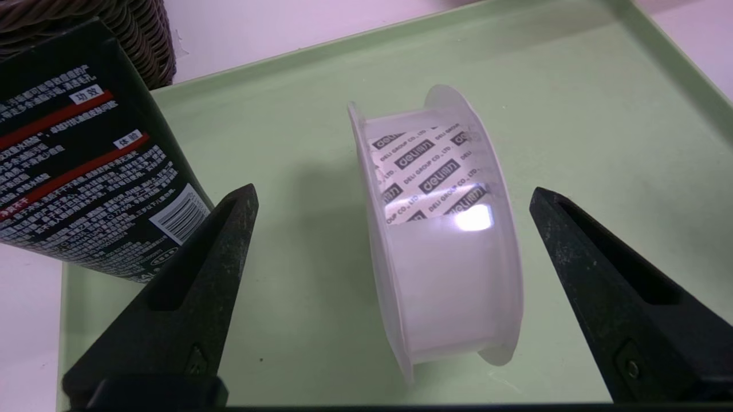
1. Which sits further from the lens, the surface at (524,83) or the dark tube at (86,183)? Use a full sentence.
Between the dark tube at (86,183) and the surface at (524,83), the one lying at greater depth is the surface at (524,83).
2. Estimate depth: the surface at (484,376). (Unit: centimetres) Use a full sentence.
The surface at (484,376) appears at a camera distance of 17.0 cm.
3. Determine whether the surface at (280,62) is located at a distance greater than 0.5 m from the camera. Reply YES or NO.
NO.
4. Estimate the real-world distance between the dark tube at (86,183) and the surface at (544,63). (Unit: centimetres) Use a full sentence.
Measured point to point, the dark tube at (86,183) and the surface at (544,63) are 26.1 cm apart.
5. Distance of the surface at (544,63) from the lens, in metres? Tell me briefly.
The depth of the surface at (544,63) is 0.245 m.
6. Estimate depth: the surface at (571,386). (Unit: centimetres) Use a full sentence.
The surface at (571,386) lies at roughly 16.6 cm from the camera.
